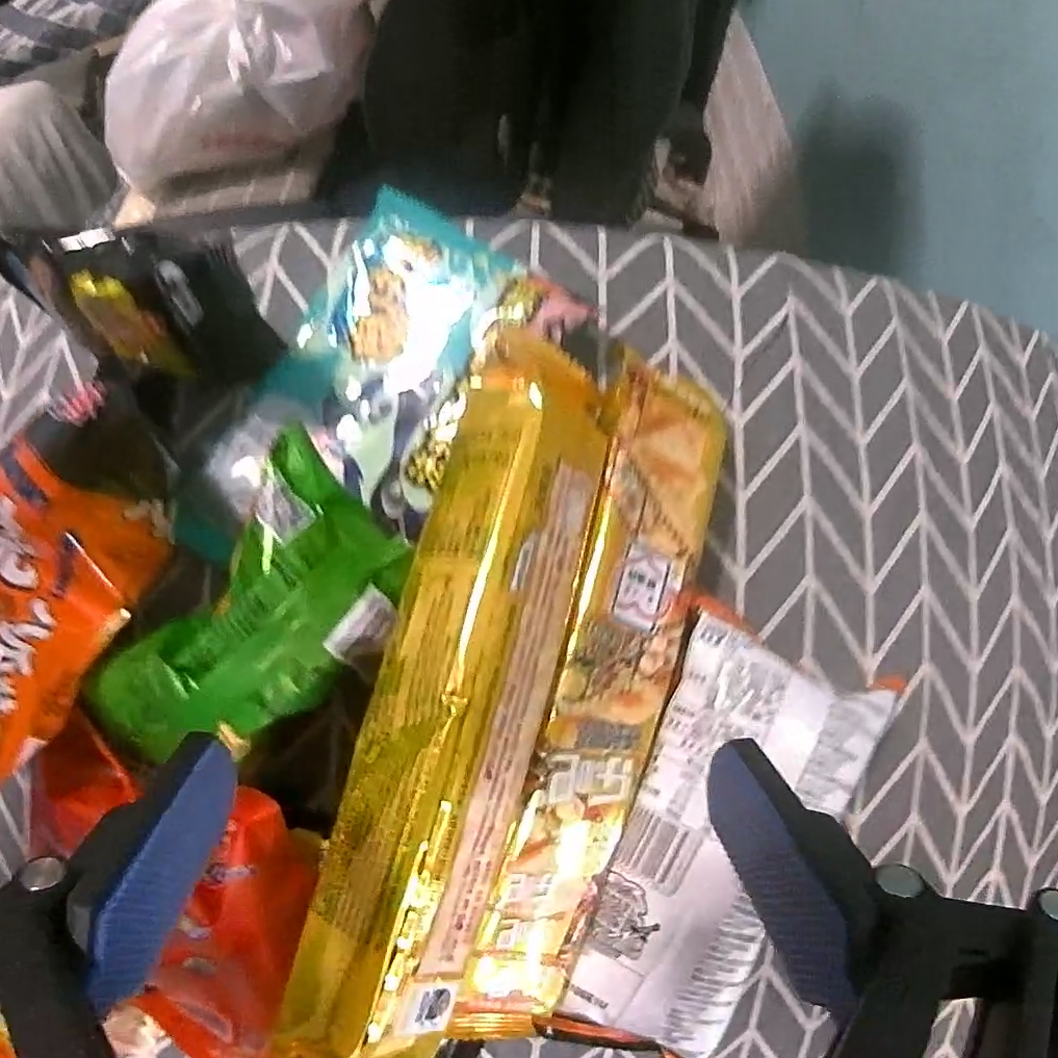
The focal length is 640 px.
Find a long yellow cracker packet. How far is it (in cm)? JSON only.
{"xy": [433, 793], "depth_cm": 13.4}
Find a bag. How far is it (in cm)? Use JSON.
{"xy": [248, 60], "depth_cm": 38.0}
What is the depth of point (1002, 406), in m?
0.203
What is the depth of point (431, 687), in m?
0.140
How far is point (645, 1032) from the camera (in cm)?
15.1
